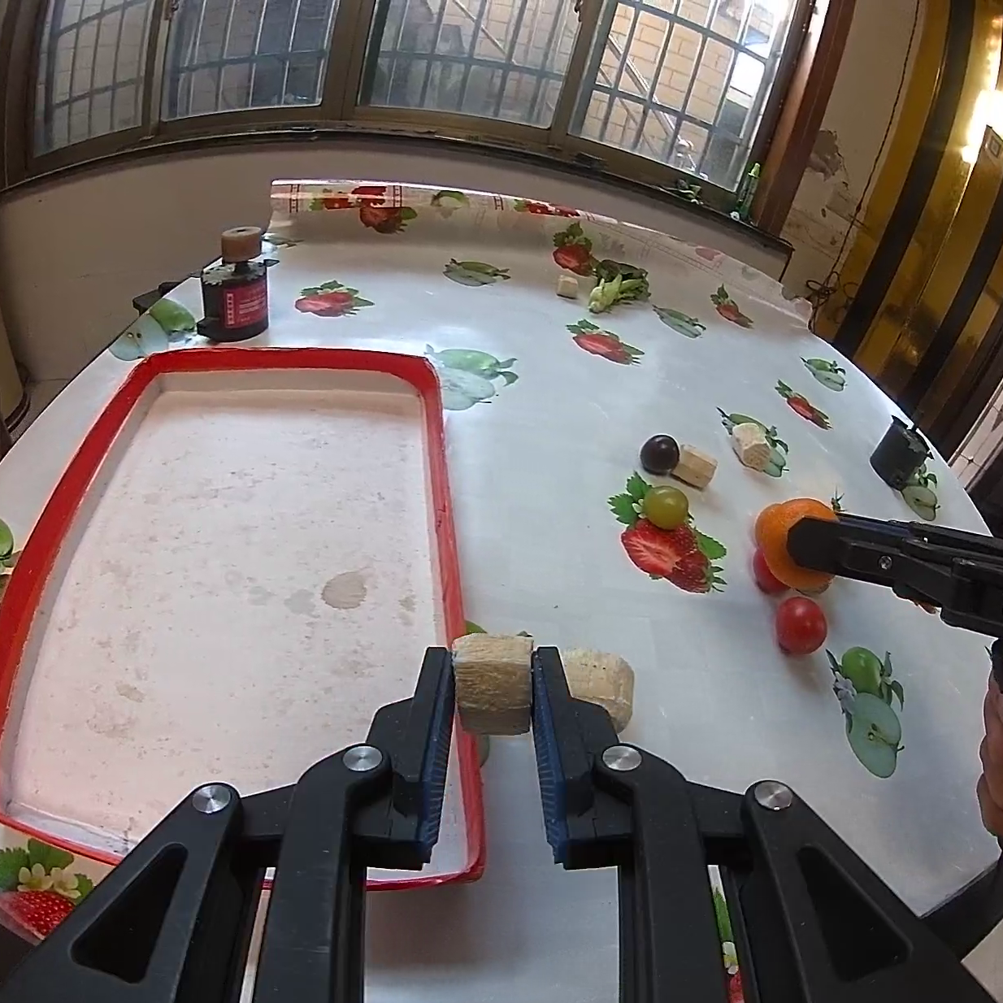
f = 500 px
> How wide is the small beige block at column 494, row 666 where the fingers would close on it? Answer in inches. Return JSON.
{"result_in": 0.7}
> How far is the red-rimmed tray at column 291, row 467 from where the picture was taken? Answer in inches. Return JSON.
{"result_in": 10.4}
